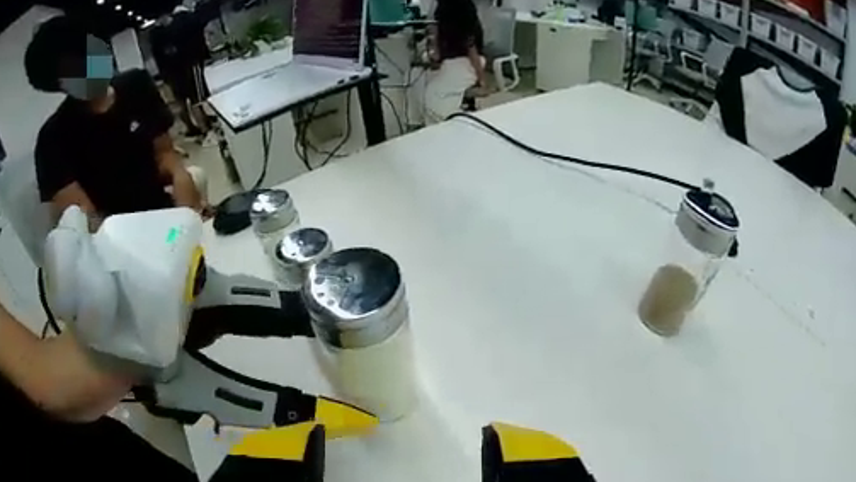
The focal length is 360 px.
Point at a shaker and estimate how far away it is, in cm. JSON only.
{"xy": [276, 217], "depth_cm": 31.4}
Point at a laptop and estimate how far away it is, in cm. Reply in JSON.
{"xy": [325, 63], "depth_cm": 63.6}
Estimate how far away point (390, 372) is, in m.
0.200
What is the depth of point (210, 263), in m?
0.410
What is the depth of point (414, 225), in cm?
41.4
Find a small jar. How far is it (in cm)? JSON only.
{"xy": [356, 292], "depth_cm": 17.5}
